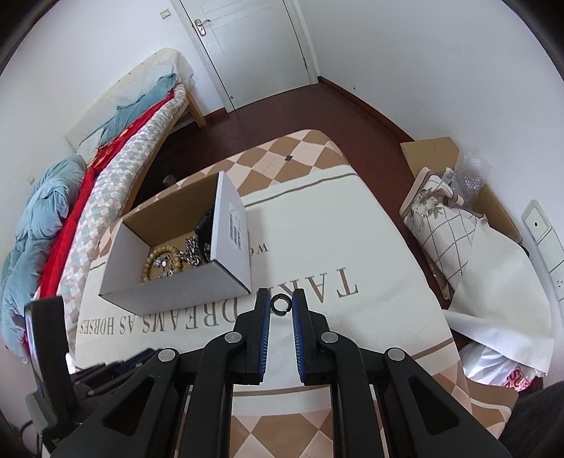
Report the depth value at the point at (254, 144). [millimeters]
1271 millimeters.

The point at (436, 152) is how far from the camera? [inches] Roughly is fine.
Its depth is about 20 inches.

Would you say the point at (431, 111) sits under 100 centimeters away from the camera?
yes

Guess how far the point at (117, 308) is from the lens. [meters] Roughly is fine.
Somewhere near 0.26 meters.

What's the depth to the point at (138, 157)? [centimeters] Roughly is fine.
73 centimeters.

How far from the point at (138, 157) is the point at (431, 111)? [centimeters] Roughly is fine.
roughly 120 centimeters

